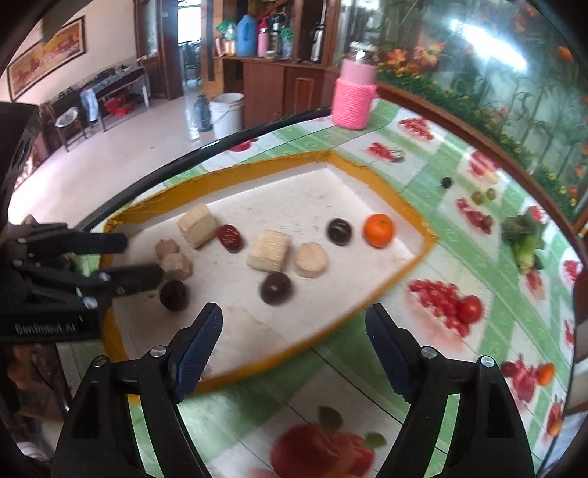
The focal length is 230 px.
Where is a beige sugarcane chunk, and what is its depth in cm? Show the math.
Pixel: (270, 246)
Opposite edges: (262, 270), (275, 231)
Span in the image = √((275 - 262)² + (270 - 231)²) = 41 px
Real span ≈ 3.5 cm
Depth = focal length × real span / span in the image = 230 × 3.5 / 41 = 19.6 cm
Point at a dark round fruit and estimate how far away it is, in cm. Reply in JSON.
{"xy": [174, 292], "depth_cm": 16.2}
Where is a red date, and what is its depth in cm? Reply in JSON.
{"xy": [227, 234], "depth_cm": 20.5}
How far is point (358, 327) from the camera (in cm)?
17.8
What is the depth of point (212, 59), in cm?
141.9
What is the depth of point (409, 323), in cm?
18.1
